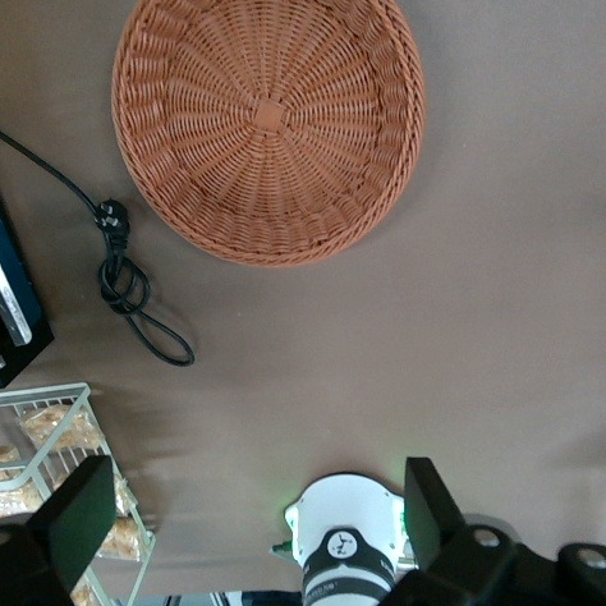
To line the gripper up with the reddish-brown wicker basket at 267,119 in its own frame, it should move 19 millimetres left and 183 millimetres up.
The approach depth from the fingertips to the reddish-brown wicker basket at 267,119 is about 377 millimetres.
